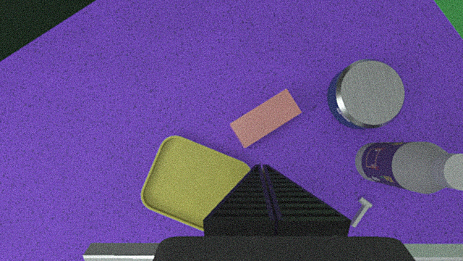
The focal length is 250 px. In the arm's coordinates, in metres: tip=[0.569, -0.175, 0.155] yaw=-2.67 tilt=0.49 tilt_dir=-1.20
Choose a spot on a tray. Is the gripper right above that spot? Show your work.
Tray: pixel (189, 180)
Going straight down, the gripper lands at: (240, 157)
Gap right in the picture ≈ -0.064 m
Gap up in the picture ≈ -0.029 m
Picture right, in the arm's axes = (cos(yaw), sin(yaw)) = (cos(-2.67), sin(-2.67)) = (-0.891, -0.454)
Picture up, in the arm's axes = (-sin(yaw), cos(yaw)) = (0.454, -0.891)
Move = gap right * picture right + gap up * picture up = -0.064 * (-0.891, -0.454) + (-0.029) * (0.454, -0.891) = (0.044, 0.055) m
New position = tip + move = (0.569, -0.175) + (0.044, 0.055) = (0.613, -0.120) m
Length of the move = sqrt(0.044^2 + 0.055^2) = 0.070 m
Lined up (within 0.02 m)? 0.070 >= 0.02, so no
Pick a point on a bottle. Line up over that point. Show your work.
Bottle: pixel (410, 166)
Going straight down, the gripper lands at: (240, 157)
Gap right in the picture ≈ 0.156 m
Gap up in the picture ≈ -0.005 m
Picture right, in the arm's axes = (cos(yaw), sin(yaw)) = (cos(-2.67), sin(-2.67)) = (-0.891, -0.454)
Picture up, in the arm's axes = (-sin(yaw), cos(yaw)) = (0.454, -0.891)
Move = gap right * picture right + gap up * picture up = 0.156 * (-0.891, -0.454) + (-0.005) * (0.454, -0.891) = (-0.141, -0.066) m
New position = tip + move = (0.569, -0.175) + (-0.141, -0.066) = (0.428, -0.241) m
Length of the move = sqrt((-0.141)^2 + (-0.066)^2) = 0.156 m
Lined up already (within 0.02 m)? 0.156 >= 0.02, so no
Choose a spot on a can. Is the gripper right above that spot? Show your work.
Can: pixel (366, 94)
Going straight down, the gripper lands at: (240, 157)
Gap right in the picture ≈ 0.150 m
Gap up in the picture ≈ 0.075 m
Picture right, in the arm's axes = (cos(yaw), sin(yaw)) = (cos(-2.67), sin(-2.67)) = (-0.891, -0.454)
Picture up, in the arm's axes = (-sin(yaw), cos(yaw)) = (0.454, -0.891)
Move = gap right * picture right + gap up * picture up = 0.150 * (-0.891, -0.454) + 0.075 * (0.454, -0.891) = (-0.100, -0.135) m
New position = tip + move = (0.569, -0.175) + (-0.100, -0.135) = (0.469, -0.310) m
Length of the move = sqrt((-0.100)^2 + (-0.135)^2) = 0.168 m
Lined up (within 0.02 m)? 0.168 >= 0.02, so no
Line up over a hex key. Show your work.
Hex key: pixel (361, 210)
Going straight down, the gripper lands at: (240, 157)
Gap right in the picture ≈ 0.154 m
Gap up in the picture ≈ -0.068 m
Picture right, in the arm's axes = (cos(yaw), sin(yaw)) = (cos(-2.67), sin(-2.67)) = (-0.891, -0.454)
Picture up, in the arm's axes = (-sin(yaw), cos(yaw)) = (0.454, -0.891)
Move = gap right * picture right + gap up * picture up = 0.154 * (-0.891, -0.454) + (-0.068) * (0.454, -0.891) = (-0.168, -0.009) m
New position = tip + move = (0.569, -0.175) + (-0.168, -0.009) = (0.401, -0.184) m
Length of the move = sqrt((-0.168)^2 + (-0.009)^2) = 0.168 m
Lined up already (within 0.02 m)? 0.168 >= 0.02, so no
